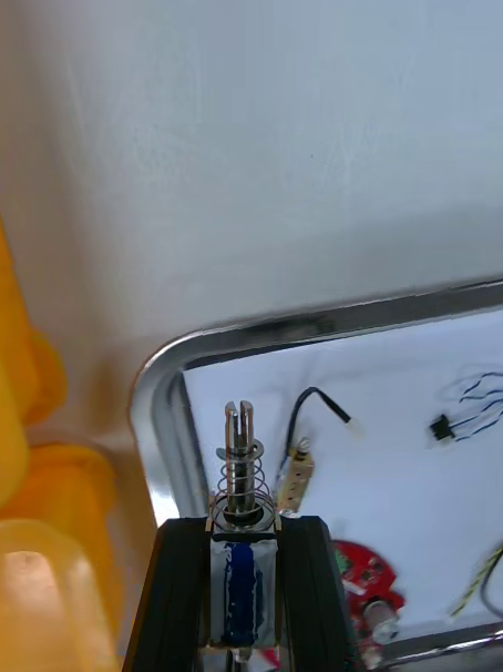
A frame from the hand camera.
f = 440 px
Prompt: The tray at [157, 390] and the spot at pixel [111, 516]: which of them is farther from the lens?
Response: the spot at pixel [111, 516]

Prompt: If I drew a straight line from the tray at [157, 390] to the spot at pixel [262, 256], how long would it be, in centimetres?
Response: 7.8 centimetres

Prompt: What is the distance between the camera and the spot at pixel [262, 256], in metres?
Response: 0.206 metres

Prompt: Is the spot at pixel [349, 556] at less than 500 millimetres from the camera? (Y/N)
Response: Y

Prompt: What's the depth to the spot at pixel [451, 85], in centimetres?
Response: 19.2 centimetres

